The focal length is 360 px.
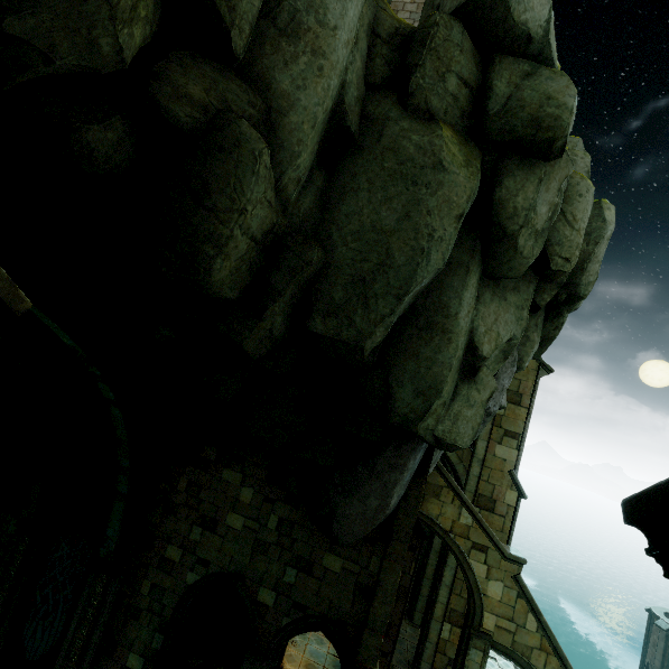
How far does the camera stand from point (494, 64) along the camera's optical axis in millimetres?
8098

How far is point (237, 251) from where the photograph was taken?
582cm

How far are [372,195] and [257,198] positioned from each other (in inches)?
116

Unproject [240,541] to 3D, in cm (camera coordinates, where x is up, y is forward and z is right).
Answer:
(-639, 1092, -290)

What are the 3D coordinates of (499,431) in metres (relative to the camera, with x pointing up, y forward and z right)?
(-4.90, 17.93, 8.23)

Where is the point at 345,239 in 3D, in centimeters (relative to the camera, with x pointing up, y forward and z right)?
(204, 776, 24)

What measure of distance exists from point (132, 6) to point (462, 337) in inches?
317

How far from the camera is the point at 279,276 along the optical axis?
6779mm

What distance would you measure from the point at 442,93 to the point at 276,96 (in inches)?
155

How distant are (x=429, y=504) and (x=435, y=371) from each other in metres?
7.77

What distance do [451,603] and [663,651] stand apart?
26.6 m

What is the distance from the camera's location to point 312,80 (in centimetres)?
628

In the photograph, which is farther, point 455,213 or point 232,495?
point 232,495

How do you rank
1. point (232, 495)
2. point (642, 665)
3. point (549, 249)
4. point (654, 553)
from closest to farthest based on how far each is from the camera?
point (654, 553) → point (549, 249) → point (232, 495) → point (642, 665)

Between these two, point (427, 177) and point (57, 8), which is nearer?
point (57, 8)

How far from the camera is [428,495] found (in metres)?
14.0

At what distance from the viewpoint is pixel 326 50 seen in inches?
245

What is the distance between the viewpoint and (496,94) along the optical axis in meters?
8.14

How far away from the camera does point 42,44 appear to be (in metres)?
3.59

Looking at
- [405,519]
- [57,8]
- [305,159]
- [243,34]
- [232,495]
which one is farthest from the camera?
[232,495]

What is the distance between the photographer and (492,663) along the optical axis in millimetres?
19175

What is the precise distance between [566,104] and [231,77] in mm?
6979

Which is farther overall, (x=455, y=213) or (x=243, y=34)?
(x=455, y=213)
